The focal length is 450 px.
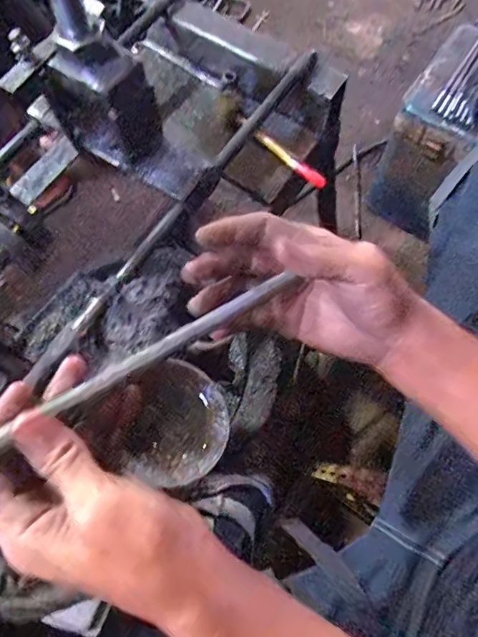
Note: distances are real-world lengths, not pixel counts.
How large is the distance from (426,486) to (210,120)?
0.497 m

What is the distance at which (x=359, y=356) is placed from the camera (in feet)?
1.064

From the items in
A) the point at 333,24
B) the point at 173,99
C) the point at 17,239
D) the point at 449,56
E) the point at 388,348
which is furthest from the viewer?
the point at 333,24

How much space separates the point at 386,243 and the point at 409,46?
71.4cm

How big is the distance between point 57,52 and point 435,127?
841mm

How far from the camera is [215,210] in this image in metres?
0.474

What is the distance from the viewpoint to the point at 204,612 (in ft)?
0.733

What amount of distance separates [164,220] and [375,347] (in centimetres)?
25.6

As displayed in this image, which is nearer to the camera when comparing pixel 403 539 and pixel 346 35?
pixel 403 539

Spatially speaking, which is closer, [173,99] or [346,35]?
[173,99]

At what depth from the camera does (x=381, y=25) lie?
149.9 cm

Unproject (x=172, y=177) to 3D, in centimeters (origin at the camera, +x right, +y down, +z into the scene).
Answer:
(-6.9, -14.5, 46.6)

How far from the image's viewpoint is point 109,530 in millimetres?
207

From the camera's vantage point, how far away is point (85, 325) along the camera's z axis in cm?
44.2

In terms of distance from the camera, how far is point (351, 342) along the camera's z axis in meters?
0.320

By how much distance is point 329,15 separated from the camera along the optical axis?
1.550 metres

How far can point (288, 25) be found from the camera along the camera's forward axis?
1.649 meters

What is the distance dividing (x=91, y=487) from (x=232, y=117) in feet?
1.650

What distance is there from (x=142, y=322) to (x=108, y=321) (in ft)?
0.114

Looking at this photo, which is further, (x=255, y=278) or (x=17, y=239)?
(x=17, y=239)

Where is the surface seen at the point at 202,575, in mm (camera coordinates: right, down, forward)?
(-18, 127, 225)

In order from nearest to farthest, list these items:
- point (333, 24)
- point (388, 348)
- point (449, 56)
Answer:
point (388, 348) → point (449, 56) → point (333, 24)

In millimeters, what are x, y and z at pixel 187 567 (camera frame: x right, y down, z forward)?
(-25, 120, 220)
